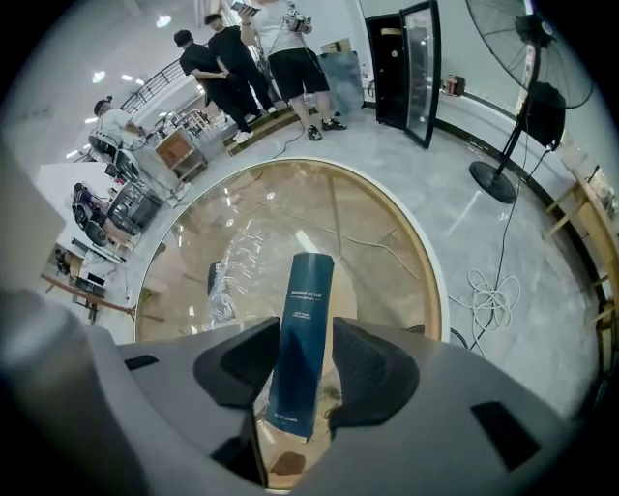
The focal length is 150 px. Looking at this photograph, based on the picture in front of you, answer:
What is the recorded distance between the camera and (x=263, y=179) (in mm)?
330

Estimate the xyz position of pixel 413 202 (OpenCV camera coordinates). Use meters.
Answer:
(0.554, -0.210, 0.644)

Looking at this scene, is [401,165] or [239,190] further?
[401,165]

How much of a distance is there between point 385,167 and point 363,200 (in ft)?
2.760

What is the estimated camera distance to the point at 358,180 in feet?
0.706

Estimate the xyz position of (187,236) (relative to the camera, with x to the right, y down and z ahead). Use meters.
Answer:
(-0.344, -0.018, 0.348)

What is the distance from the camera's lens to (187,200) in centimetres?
149.7

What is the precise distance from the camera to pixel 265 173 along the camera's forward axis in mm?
321

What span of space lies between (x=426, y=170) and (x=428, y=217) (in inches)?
15.62

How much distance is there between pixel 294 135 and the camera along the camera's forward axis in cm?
145.3

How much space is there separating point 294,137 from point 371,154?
960 mm

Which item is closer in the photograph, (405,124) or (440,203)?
(440,203)

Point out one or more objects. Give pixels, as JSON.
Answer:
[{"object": "long dark blue cardboard box", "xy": [304, 319]}]

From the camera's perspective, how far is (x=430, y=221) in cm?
57.2

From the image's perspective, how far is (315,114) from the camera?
171.0 centimetres

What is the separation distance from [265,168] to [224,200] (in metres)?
0.148

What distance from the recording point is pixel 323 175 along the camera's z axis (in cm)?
27.2
